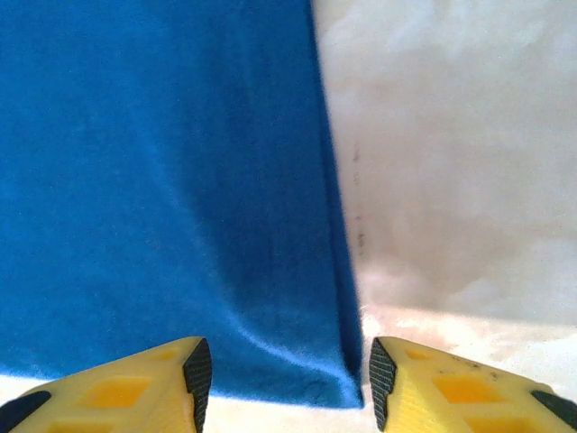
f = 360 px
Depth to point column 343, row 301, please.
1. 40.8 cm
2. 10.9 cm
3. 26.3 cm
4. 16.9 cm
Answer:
2. 10.9 cm
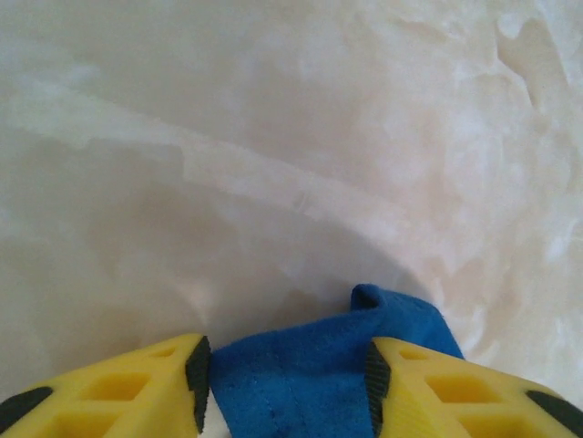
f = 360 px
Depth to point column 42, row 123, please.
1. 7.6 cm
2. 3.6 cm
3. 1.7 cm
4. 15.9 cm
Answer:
1. 7.6 cm
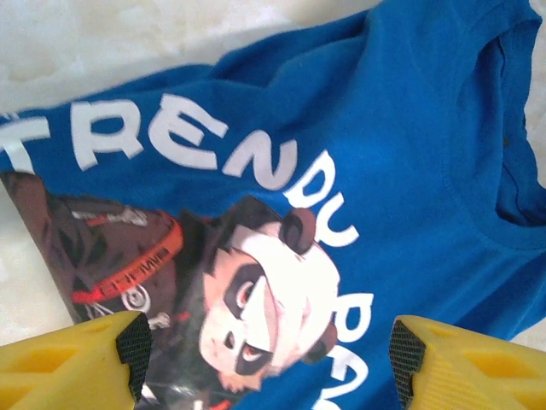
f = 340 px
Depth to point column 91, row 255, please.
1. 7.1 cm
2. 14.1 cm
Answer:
2. 14.1 cm
